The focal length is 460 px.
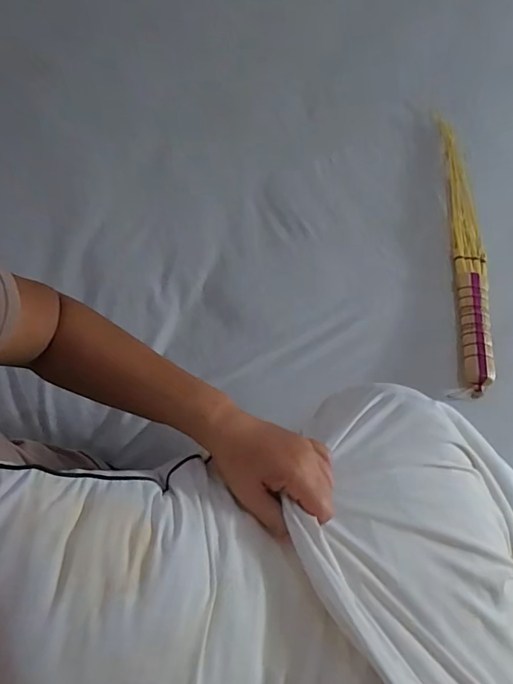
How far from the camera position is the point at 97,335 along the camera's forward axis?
1.350ft

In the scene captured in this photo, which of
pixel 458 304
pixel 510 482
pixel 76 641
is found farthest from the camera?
pixel 458 304

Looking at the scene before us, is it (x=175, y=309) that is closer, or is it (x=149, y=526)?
(x=149, y=526)

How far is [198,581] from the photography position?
0.318m

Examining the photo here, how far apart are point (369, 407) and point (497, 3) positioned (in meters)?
1.190

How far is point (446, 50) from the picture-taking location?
4.092 feet

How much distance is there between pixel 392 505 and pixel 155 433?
349 mm

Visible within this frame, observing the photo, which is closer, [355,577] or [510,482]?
[355,577]

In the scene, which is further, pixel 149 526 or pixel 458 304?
pixel 458 304

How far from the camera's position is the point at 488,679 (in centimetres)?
39.5

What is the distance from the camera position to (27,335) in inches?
14.77

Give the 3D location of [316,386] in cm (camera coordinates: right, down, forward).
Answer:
(8.7, 6.4, 66.7)

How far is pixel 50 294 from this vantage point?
0.414m

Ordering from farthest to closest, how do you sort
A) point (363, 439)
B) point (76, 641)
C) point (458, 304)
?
point (458, 304)
point (363, 439)
point (76, 641)

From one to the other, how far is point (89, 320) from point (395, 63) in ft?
4.317

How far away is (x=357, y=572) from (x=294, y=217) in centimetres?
53.1

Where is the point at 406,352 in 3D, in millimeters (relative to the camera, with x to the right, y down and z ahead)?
(224, 15, 685)

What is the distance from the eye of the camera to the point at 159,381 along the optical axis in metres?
0.402

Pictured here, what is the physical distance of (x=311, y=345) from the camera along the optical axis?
68.3cm

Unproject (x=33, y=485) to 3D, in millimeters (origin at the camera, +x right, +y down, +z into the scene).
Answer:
(-148, 95, 303)

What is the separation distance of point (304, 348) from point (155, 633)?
44.6cm

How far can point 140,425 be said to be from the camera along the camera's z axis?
0.638 metres

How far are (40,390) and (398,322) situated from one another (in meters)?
0.524
